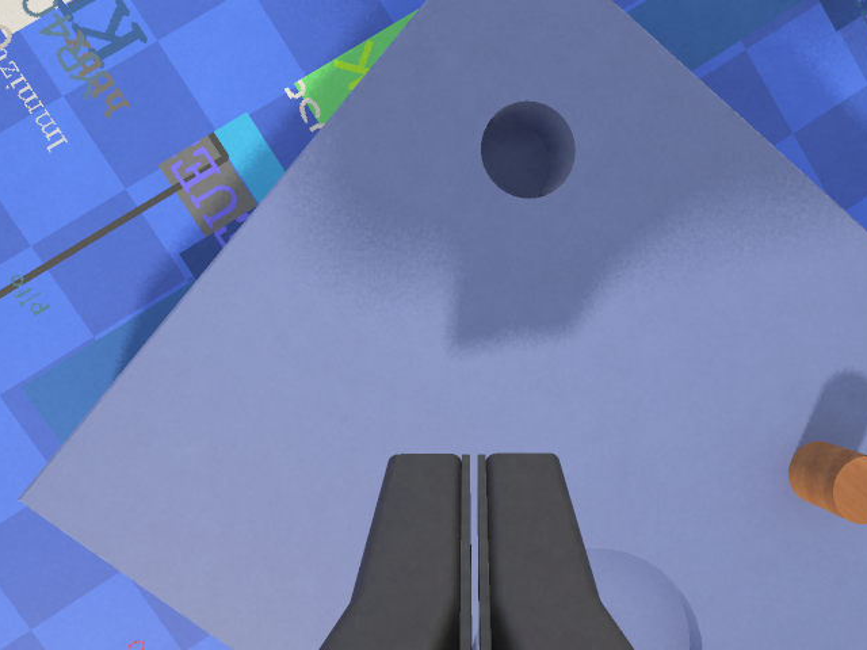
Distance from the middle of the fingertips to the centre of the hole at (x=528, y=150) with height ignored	0.06 metres
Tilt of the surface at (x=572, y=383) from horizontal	0 deg
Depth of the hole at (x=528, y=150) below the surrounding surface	0.02 metres
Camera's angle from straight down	7 deg
